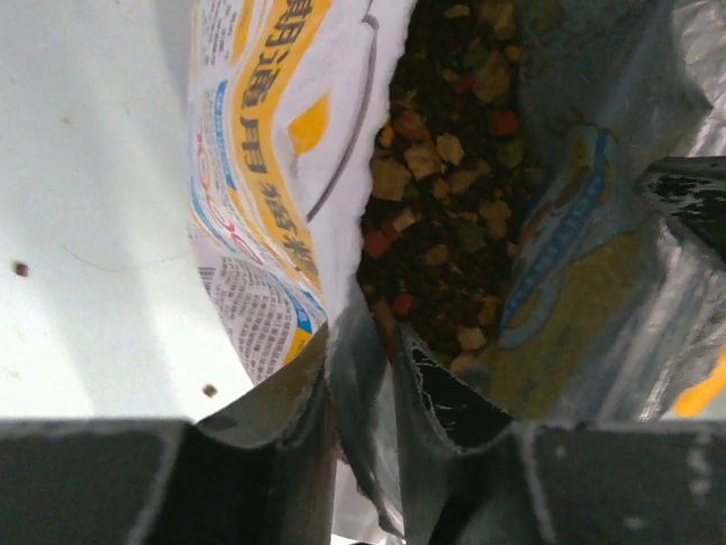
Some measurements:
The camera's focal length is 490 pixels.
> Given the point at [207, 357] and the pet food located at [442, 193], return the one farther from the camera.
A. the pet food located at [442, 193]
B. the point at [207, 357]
B.
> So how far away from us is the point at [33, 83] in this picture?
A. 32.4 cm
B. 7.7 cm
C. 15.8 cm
A.
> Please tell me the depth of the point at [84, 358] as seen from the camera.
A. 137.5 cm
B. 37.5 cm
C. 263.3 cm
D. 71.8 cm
B.
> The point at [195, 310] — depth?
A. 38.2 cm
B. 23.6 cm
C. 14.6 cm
A.
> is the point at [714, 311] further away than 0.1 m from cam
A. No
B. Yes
B.
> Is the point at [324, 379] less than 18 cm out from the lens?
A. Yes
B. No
A.
